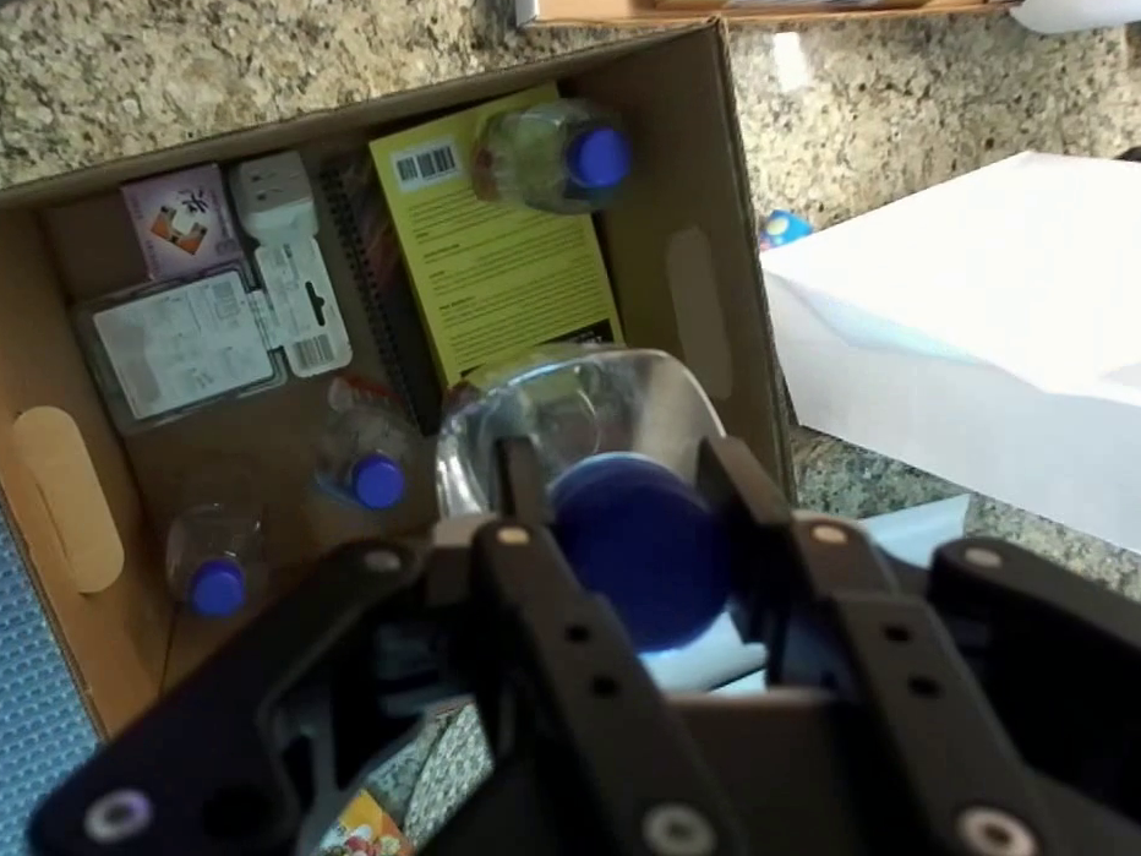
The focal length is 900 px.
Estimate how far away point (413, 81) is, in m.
0.647
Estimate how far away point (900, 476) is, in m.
0.737
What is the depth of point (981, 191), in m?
0.695
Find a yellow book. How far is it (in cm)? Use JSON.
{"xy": [508, 276], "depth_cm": 65.6}
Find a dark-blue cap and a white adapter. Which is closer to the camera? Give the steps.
Dark-blue cap: pixel (644, 548), depth ≈ 14.8 cm
White adapter: pixel (268, 180), depth ≈ 60.4 cm
Comparison: 14.8 < 60.4
Answer: dark-blue cap
